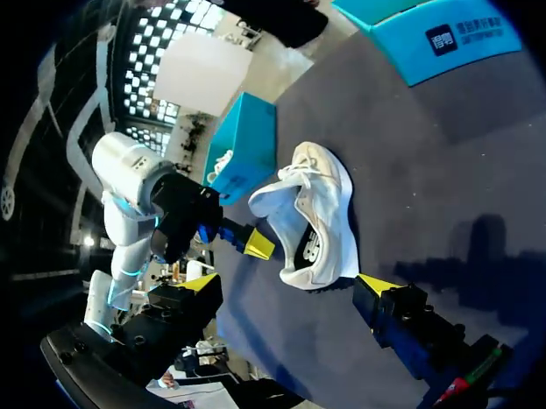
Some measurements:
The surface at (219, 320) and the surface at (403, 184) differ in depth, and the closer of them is the surface at (403, 184).
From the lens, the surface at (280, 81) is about 2562 millimeters away.
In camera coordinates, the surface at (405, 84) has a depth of 221 millimeters.
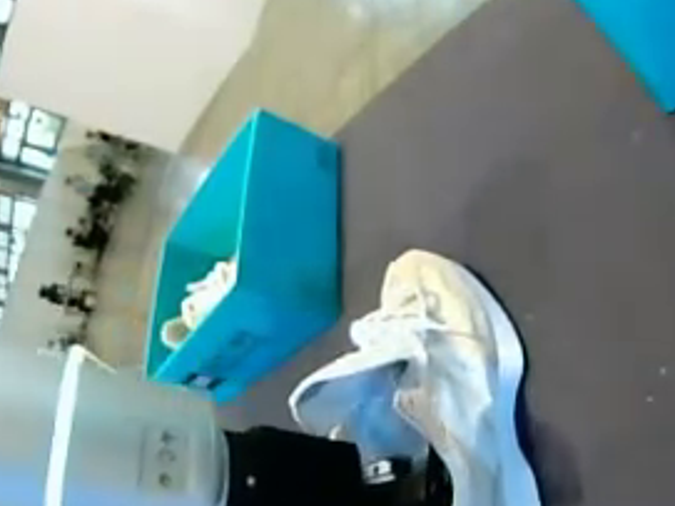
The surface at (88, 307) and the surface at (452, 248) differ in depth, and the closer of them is the surface at (452, 248).
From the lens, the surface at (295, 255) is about 621 millimeters away.
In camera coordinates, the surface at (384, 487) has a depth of 261 millimeters.
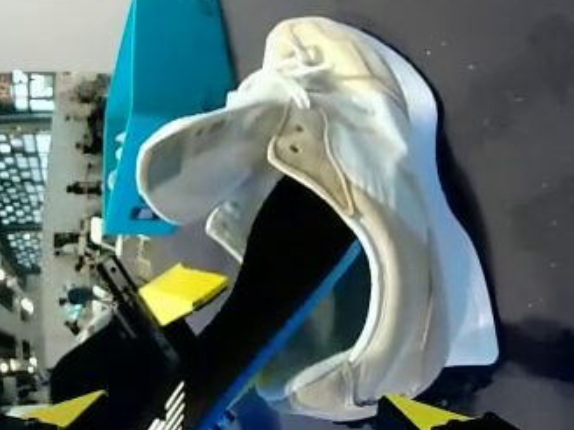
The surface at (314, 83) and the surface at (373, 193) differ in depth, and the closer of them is the surface at (373, 193).
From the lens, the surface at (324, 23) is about 240 millimeters away.
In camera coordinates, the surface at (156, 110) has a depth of 389 millimeters.
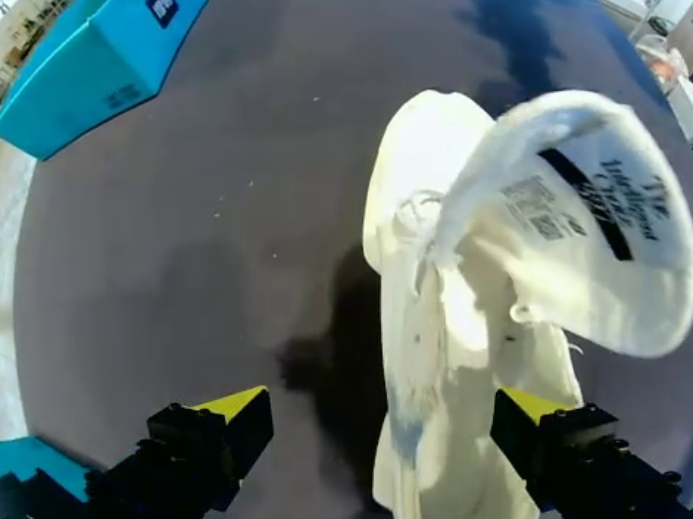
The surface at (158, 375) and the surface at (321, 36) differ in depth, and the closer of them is the surface at (158, 375).
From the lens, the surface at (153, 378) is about 208 millimeters away.
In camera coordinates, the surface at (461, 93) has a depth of 225 millimeters.
